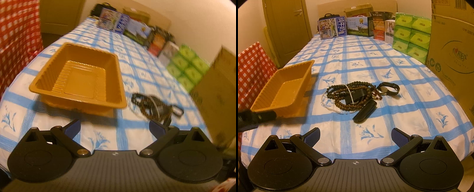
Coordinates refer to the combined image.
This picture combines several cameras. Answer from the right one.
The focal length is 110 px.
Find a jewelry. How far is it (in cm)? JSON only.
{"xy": [351, 96], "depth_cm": 31.1}
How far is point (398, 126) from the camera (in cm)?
24.9
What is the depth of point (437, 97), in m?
0.296
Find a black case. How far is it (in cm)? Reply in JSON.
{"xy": [365, 111], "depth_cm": 27.9}
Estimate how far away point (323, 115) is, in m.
0.296
